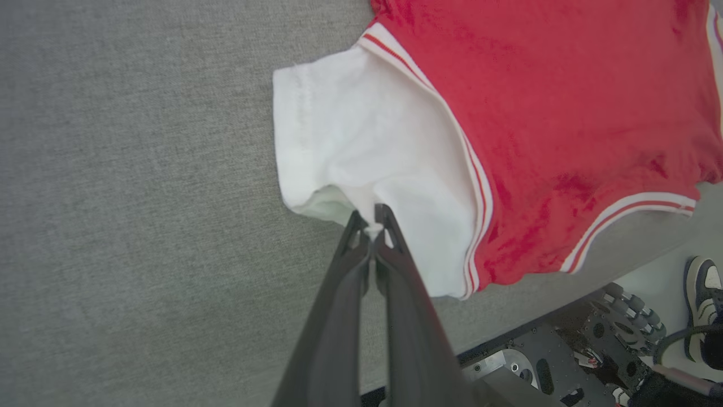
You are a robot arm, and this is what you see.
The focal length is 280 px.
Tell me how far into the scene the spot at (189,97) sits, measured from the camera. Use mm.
Maybe 129 mm.
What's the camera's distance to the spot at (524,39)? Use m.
Roughly 0.169 m from the viewpoint.
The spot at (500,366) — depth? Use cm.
I'd say 37.8 cm.
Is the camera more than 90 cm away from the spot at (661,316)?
no
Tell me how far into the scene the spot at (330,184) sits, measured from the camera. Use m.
0.133 m from the camera.
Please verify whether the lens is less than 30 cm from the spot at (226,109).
yes
